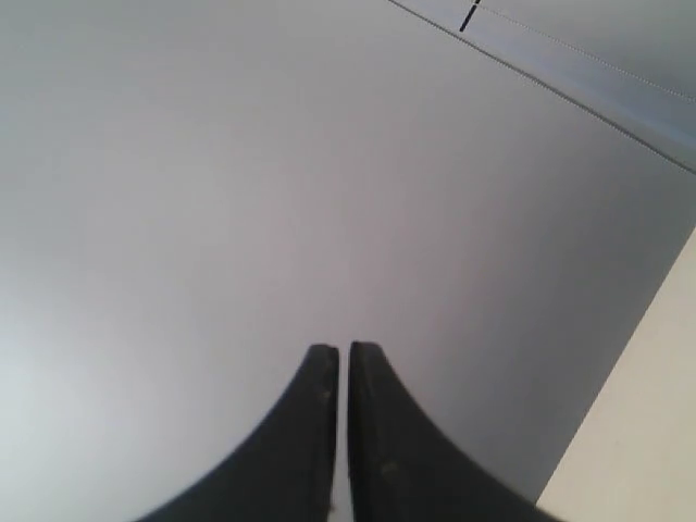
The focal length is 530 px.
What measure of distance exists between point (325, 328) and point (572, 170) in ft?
1.629

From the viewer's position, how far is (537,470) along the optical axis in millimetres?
874

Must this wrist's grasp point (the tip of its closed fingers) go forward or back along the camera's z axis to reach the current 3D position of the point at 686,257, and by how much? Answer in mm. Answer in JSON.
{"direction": "forward", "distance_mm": 495}

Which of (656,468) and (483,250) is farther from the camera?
(483,250)

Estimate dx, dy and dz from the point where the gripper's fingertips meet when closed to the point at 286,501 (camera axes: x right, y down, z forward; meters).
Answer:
(-0.006, -0.002, -0.059)

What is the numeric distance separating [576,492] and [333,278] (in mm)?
481

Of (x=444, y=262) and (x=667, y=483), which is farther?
(x=444, y=262)

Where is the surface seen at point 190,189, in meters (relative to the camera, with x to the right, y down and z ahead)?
(-0.272, -0.085, 0.940)

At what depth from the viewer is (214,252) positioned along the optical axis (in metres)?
0.931

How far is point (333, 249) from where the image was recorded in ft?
3.026

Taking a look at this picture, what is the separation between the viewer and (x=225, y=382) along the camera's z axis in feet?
3.008

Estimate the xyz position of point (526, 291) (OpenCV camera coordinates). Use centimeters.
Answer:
(30.1, 9.0, 89.6)

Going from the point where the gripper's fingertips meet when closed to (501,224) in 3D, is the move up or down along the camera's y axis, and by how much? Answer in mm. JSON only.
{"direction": "up", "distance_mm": 55}

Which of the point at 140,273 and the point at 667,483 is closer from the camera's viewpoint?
the point at 667,483

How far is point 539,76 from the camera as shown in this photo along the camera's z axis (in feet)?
3.070

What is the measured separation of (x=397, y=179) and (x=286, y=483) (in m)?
0.875

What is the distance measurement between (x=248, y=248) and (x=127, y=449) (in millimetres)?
395

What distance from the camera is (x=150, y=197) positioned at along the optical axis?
3.089 ft

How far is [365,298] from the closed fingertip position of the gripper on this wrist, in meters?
0.796

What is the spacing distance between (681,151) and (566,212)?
0.713 ft

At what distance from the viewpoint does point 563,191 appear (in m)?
0.907

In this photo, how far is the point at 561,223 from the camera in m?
0.903

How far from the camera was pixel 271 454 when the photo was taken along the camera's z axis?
0.245 ft

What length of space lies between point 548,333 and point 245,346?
50.8 centimetres

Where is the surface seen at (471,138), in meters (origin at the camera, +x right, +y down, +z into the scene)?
(0.215, -0.172, 0.925)
